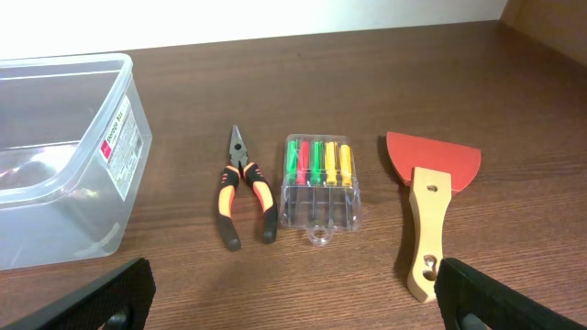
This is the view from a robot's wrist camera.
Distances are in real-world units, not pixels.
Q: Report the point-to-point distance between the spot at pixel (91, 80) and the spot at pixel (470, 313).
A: ~14.4 inches
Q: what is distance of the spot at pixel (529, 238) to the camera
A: ~10.1 inches
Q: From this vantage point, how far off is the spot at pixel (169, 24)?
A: ~20.9 inches
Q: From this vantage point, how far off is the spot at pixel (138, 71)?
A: ~19.0 inches
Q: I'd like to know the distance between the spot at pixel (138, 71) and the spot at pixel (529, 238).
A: ~21.8 inches
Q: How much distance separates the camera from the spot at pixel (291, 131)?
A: ~14.5 inches
